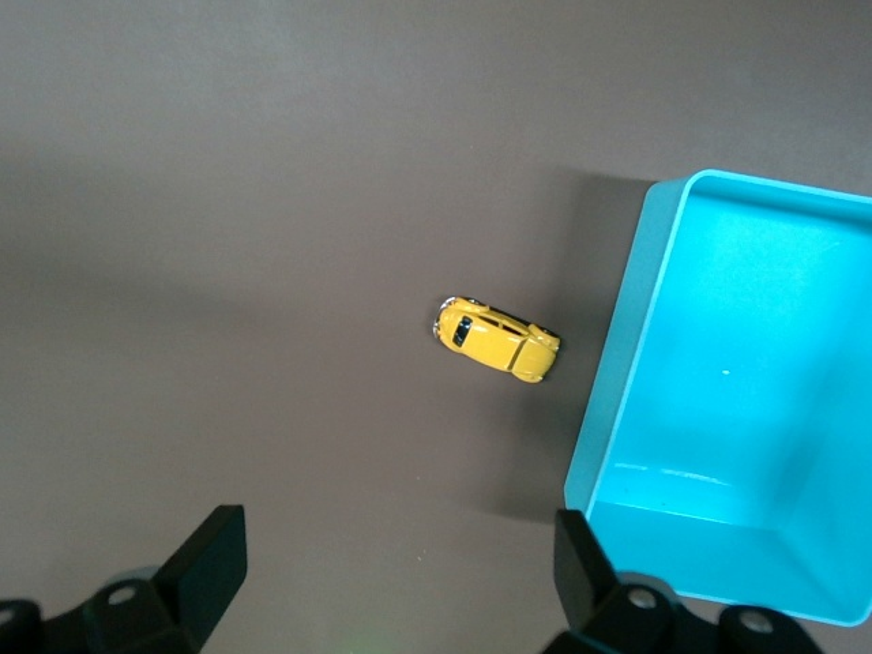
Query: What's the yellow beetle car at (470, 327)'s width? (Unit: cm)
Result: 4.6 centimetres
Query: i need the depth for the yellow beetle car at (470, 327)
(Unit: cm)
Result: 44.1 centimetres
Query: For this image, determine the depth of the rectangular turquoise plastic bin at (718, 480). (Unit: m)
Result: 0.494 metres
